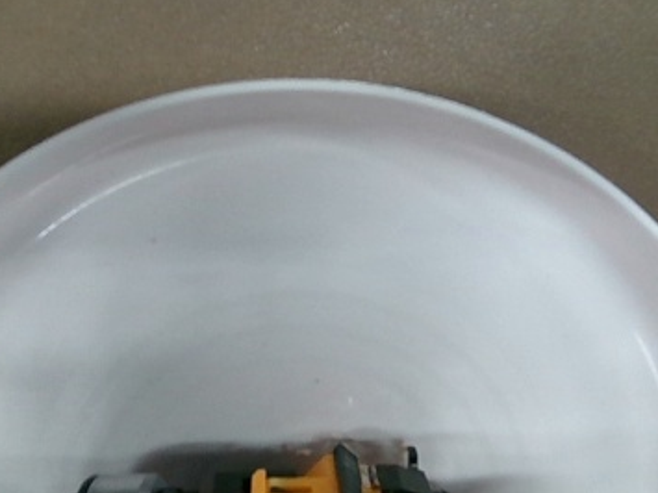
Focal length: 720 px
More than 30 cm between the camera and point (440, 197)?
no
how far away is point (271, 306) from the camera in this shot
around 13.6 cm
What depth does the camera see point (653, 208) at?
around 14.0 cm
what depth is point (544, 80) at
around 13.4 cm
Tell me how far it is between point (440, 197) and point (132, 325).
around 6.2 cm
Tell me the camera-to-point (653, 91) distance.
around 13.6 cm
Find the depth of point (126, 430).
around 14.0 cm
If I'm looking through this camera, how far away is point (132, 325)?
around 13.5 cm
